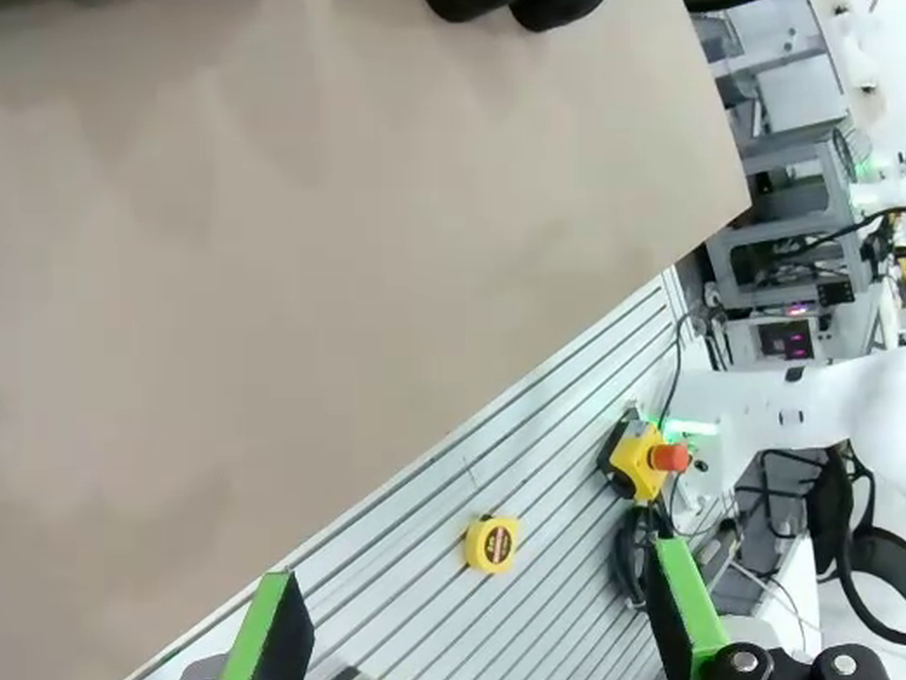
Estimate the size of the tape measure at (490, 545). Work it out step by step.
Real size ≈ 5.9 cm
Opposite edges: (489, 573), (493, 517)
Size in pixels = sqrt((493 - 489)^2 + (573 - 517)^2) = 56 px
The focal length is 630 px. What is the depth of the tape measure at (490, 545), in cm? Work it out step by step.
Depth = focal length * real size / size in pixels = 630 * 5.9 / 56 = 66.4 cm
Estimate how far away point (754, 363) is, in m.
2.816
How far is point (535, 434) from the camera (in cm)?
72.8
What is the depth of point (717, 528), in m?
1.017
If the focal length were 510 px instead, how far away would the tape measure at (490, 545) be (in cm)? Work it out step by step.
Depth = focal length * real size / size in pixels = 510 * 5.9 / 56 = 53.7 cm
